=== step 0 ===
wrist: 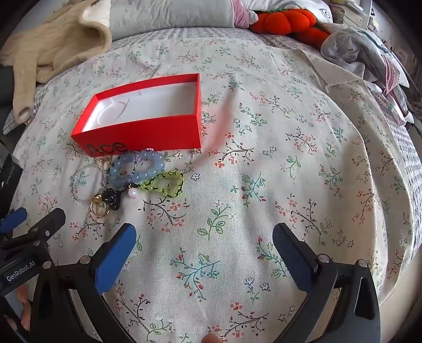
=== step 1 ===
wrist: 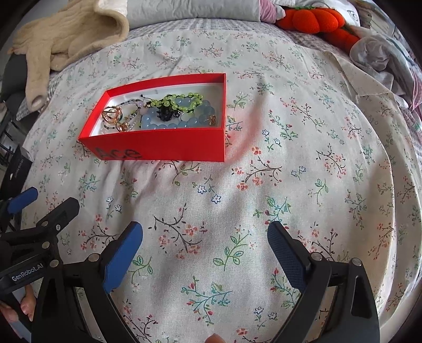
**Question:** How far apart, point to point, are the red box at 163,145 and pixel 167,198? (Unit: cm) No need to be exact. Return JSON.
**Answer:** {"estimate_cm": 6}

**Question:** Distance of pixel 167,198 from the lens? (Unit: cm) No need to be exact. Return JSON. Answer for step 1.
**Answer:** {"estimate_cm": 17}

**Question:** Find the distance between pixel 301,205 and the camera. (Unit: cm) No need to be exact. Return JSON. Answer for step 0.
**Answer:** {"estimate_cm": 17}

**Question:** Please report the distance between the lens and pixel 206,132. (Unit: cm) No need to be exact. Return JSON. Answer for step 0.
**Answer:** {"estimate_cm": 22}

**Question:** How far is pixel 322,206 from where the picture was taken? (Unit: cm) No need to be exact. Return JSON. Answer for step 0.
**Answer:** {"estimate_cm": 17}

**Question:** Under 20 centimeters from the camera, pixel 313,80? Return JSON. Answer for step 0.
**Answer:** {"estimate": false}

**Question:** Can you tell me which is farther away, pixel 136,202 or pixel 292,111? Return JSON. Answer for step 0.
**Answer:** {"estimate": "pixel 292,111"}

